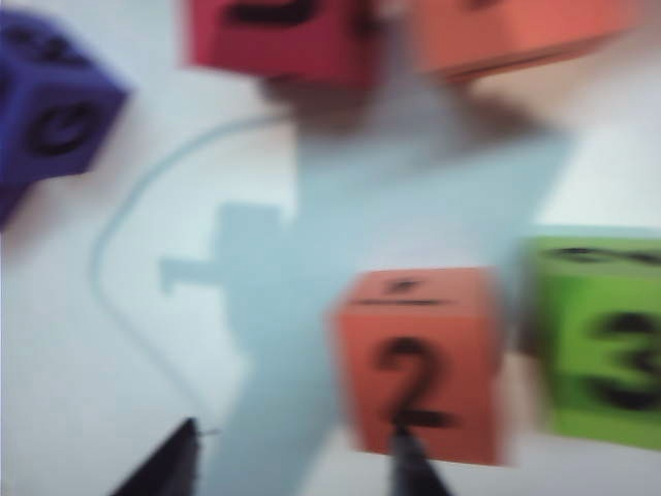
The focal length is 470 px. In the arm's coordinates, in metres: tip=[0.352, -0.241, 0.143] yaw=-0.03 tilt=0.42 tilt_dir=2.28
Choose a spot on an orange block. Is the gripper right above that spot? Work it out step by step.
Orange block: at (416, 330)
Spot straight below the gripper: (362, 334)
Gap right in the picture ≈ 0.017 m
Gap up in the picture ≈ 0.004 m
Picture right, in the arm's axes = (cos(yaw), sin(yaw)) = (cos(-0.03), sin(-0.03)) = (1.000, -0.030)
Picture up, in the arm's axes = (-sin(yaw), cos(yaw)) = (0.030, 1.000)
Move = gap right × picture right + gap up × picture up = 0.017 × (1.000, -0.030) + 0.004 × (0.030, 1.000) = (0.017, 0.003) m
Goal = tip + move = (0.352, -0.241) + (0.017, 0.003) = (0.369, -0.238) m
Length of the move = √(0.017² + 0.003²) = 0.017 m
Lined up (within 0.02 m)? 0.017 < 0.02, so yes
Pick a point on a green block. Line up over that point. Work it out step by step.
Green block: at (597, 284)
Spot straight below the gripper: (362, 334)
Gap right in the picture ≈ 0.063 m
Gap up in the picture ≈ 0.023 m
Picture right, in the arm's axes = (cos(yaw), sin(yaw)) = (cos(-0.03), sin(-0.03)) = (1.000, -0.030)
Picture up, in the arm's axes = (-sin(yaw), cos(yaw)) = (0.030, 1.000)
Move = gap right × picture right + gap up × picture up = 0.063 × (1.000, -0.030) + 0.023 × (0.030, 1.000) = (0.064, 0.021) m
Goal = tip + move = (0.352, -0.241) + (0.064, 0.021) = (0.416, -0.220) m
Length of the move = √(0.064² + 0.021²) = 0.067 m
Lined up to begin with (within 0.02 m)? 0.067 ≥ 0.02, so no
